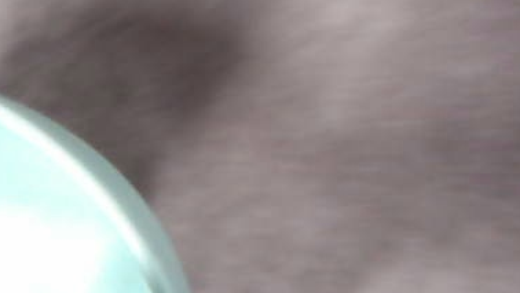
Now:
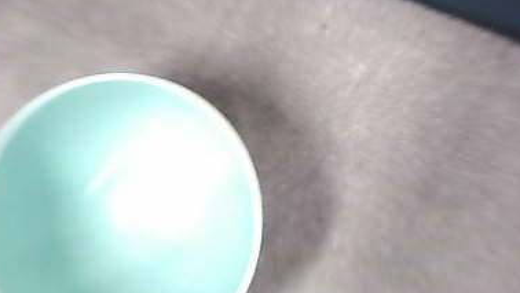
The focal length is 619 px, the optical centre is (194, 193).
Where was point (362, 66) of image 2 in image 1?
[350, 6]
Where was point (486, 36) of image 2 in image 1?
out of view
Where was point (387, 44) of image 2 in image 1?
out of view
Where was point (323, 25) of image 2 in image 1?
out of view
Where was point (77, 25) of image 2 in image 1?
out of view
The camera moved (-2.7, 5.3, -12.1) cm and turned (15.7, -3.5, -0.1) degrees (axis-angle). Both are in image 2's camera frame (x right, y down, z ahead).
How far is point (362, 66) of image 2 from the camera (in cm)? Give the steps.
Same point in image 1: (350, 6)
Lens distortion: small
Without the rotation = (350, 6) rotated by (-15.7, 3.5, 0.1) degrees = (384, 180)
Shift in y = 180 − 66 = 114 px
Pixels from centre = 180 − 193 = -13 px
Depth = (focal length × move down − pixels from centre × move ahead) / shift = (619 × 5.3 − (-13) × (-12.1)) / 114 = (3280.7 − 157.3) / 114 = 3123.4 / 114 = 27.4 cm
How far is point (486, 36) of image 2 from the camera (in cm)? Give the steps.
Same point in image 1: out of view, so can't triangulate
Estimated depth ≈ 26.5 cm
